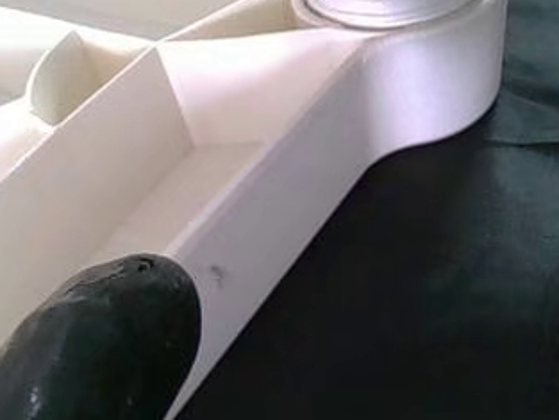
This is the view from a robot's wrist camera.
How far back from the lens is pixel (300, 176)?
18cm.
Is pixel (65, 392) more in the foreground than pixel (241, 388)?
Yep.
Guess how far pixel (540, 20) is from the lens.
24cm.
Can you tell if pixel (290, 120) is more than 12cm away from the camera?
Yep.
